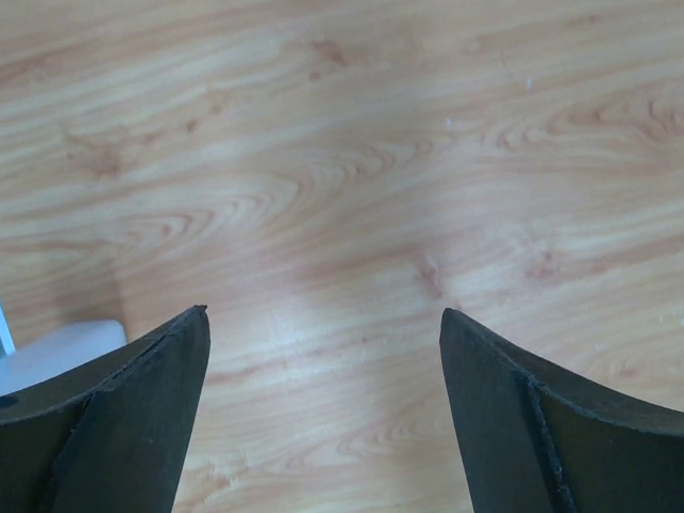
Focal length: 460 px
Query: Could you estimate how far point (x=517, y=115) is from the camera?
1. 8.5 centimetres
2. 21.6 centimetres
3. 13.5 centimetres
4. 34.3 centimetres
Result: 4
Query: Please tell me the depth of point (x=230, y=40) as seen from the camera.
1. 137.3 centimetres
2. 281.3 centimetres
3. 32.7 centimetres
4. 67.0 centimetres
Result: 3
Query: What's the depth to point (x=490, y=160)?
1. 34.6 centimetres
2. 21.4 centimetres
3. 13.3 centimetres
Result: 1
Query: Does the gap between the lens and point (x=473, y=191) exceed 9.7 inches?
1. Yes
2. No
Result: 1
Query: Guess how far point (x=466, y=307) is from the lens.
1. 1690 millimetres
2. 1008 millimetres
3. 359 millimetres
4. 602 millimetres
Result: 3
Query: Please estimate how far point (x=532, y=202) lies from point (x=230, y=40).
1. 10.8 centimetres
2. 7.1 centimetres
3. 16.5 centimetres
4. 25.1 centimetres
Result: 4
